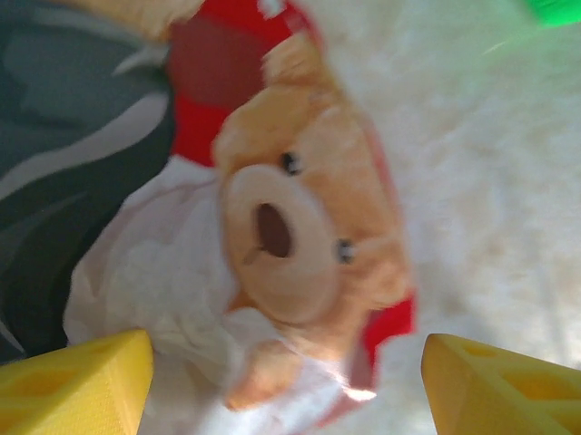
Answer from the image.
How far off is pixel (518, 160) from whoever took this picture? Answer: 0.327 m
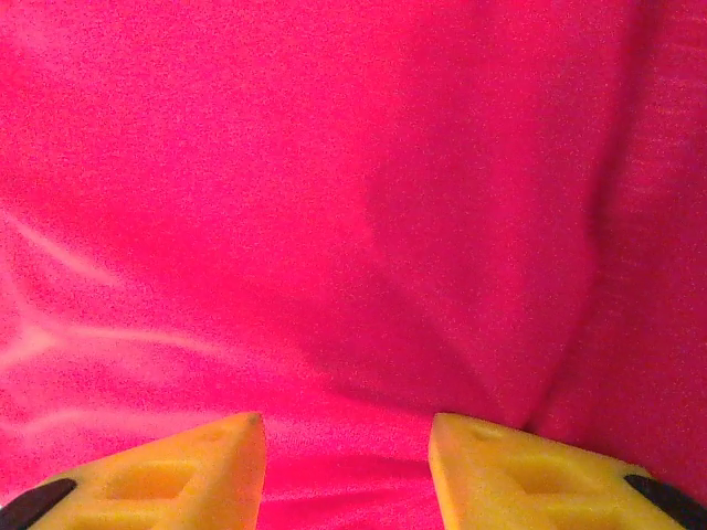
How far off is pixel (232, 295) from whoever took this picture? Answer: 0.102 m
